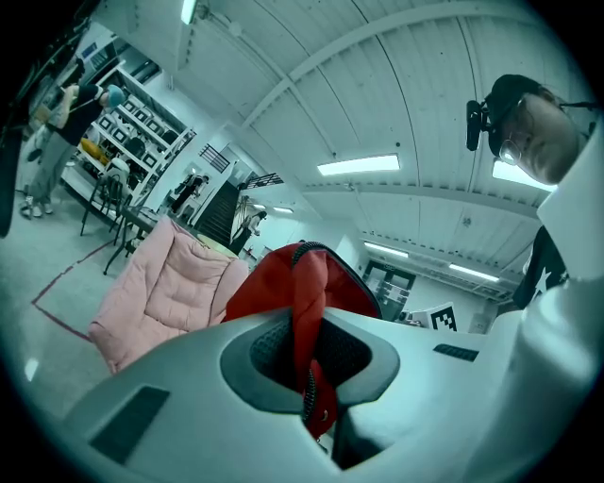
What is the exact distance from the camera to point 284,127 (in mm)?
2112

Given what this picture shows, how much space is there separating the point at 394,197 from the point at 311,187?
1.979 m

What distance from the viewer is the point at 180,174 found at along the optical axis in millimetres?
1889

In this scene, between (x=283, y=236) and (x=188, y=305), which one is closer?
(x=188, y=305)

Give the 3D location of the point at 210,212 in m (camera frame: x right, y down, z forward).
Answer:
(-3.176, -0.944, 4.386)

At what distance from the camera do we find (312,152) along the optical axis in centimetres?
237.9

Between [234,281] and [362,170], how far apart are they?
1920mm

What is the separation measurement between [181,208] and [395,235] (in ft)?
20.096

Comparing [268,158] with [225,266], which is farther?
[268,158]

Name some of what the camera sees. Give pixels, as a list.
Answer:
- red fabric [305, 330]

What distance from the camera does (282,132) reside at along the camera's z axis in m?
2.236

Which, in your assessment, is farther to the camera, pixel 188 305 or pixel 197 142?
pixel 197 142

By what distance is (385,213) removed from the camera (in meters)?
2.831

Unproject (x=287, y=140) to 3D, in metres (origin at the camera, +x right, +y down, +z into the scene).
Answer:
(-0.295, -1.901, 2.375)

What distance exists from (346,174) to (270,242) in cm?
359.1

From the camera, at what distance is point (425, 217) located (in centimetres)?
217.9

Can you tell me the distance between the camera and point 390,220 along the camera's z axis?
2.932m

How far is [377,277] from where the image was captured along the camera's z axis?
4.931m
